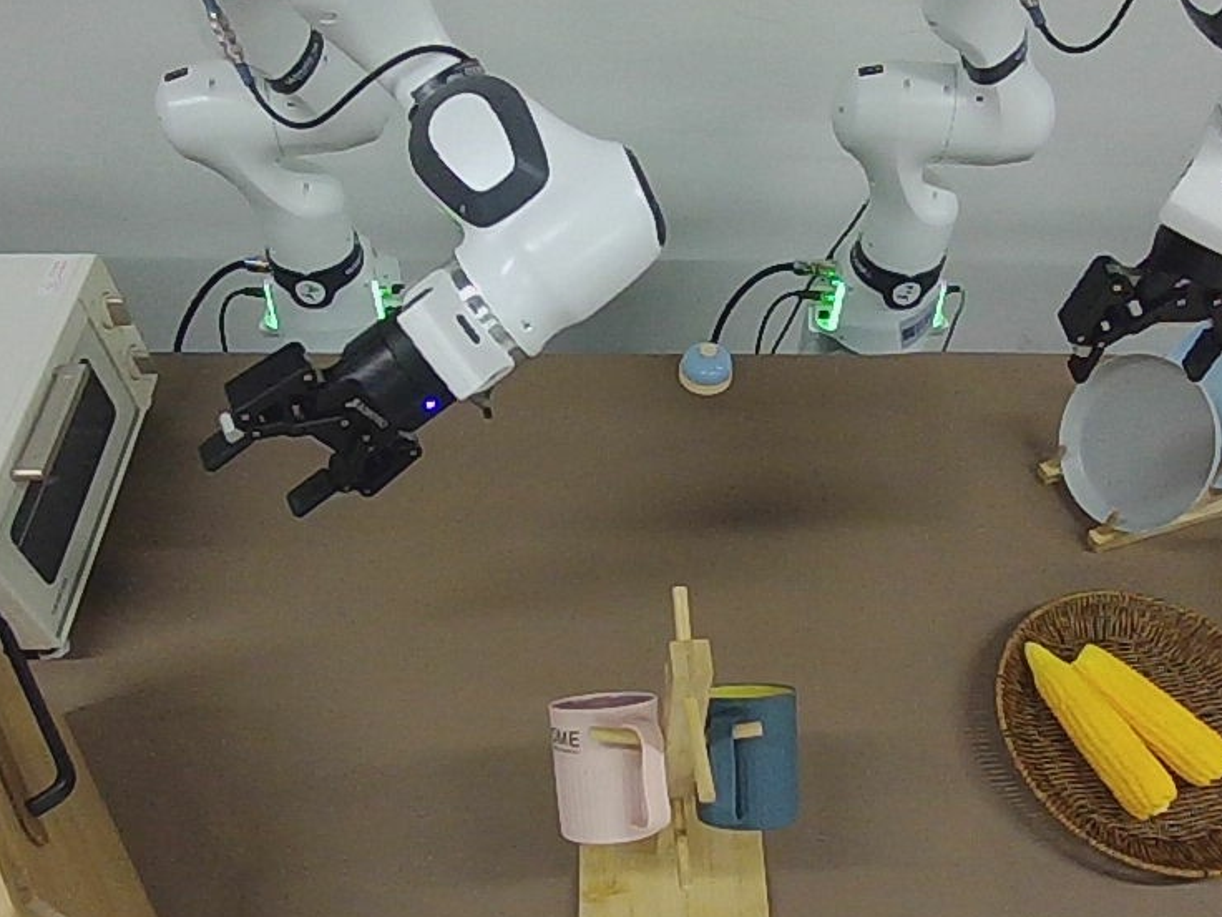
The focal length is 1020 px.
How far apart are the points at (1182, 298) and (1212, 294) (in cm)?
2.5
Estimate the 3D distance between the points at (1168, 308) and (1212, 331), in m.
0.082
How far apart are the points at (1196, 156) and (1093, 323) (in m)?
0.135
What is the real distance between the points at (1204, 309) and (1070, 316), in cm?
8.9
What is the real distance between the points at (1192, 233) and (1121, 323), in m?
0.125
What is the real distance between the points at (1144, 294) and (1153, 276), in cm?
1.4
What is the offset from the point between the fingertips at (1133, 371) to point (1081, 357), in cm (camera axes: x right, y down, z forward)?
-5.1, -0.6, -2.5
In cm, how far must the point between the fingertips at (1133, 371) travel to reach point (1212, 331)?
5.9
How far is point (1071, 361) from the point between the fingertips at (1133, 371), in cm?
5.9
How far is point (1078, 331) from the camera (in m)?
0.730
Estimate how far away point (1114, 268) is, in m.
0.700
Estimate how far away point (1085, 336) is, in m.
0.735
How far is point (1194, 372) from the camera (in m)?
0.781
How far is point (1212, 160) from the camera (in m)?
0.608
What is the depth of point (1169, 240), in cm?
67.7
